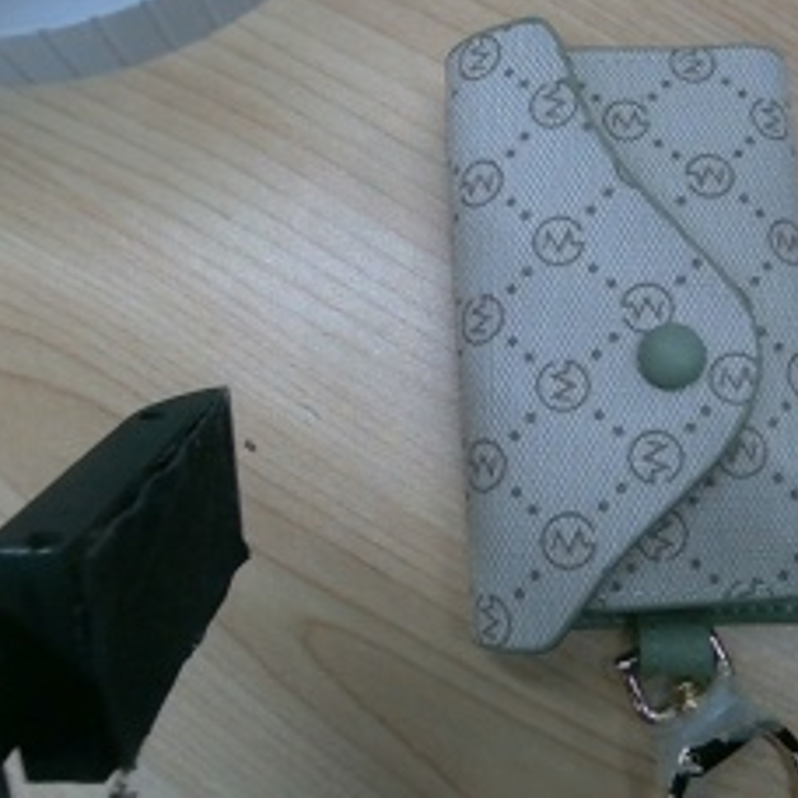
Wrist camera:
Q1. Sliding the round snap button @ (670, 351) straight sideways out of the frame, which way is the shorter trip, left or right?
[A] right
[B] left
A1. [A] right

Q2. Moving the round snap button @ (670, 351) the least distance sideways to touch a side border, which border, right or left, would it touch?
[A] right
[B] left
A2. [A] right

